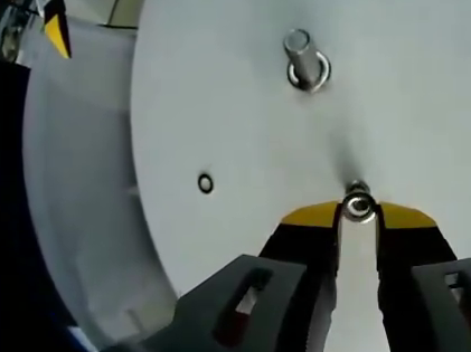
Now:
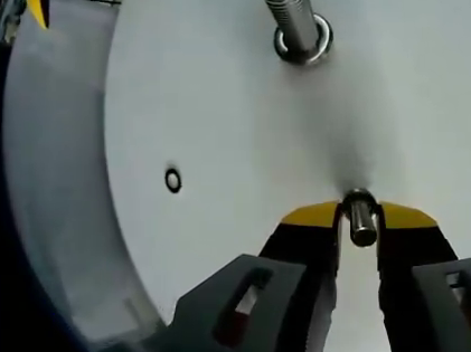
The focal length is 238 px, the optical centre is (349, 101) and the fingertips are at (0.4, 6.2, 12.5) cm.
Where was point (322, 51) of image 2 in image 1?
[324, 81]
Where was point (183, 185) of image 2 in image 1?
[215, 187]
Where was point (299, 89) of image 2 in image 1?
[306, 109]
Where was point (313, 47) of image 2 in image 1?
[317, 78]
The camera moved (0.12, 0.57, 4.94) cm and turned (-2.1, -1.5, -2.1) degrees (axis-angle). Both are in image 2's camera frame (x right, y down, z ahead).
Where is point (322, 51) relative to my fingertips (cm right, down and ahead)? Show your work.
Match in image 1: (324, 81)
Lens distortion: small
Without the rotation = (324, 81) rotated by (2.1, 1.5, 2.1) degrees = (331, 71)
Parallax in y = 71 − 51 = 20 px
Pixels from centre = 71 − 101 = -30 px
Depth = (focal length × move down − pixels from centre × move ahead) / parallax = (238 × 0.57 − (-30) × 4.94) / 20 = (135.66 − (-148.2)) / 20 = 283.86 / 20 = 14.2 cm
Right of the camera = (x − centre x) × depth / focal length = (322 − 349) × 14.2 / 238 = -1.6 cm
Down from the camera = (y − centre y) × depth / focal length = (51 − 101) × 14.2 / 238 = -3.0 cm
From the fingertips = (right, down, depth) − fingertips = (-1.6, -3.0, 14.2) − (0.4, 6.2, 12.5) = (-2.0, -9.2, 1.7) cm
Between the fingers? no
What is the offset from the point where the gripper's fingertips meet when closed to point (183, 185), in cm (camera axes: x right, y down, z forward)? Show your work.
Match in image 1: (215, 187)
Lens distortion: too large to triangulate
Depth by eye ≈ 13.4 cm
Right of the camera ≈ -12.0 cm
Down from the camera ≈ 6.1 cm
From the fingertips = (right, down, depth) − fingertips = (-12.0, 6.1, 13.4) − (0.4, 6.2, 12.5) = (-12.4, -0.1, 0.9) cm
Between the fingers? no
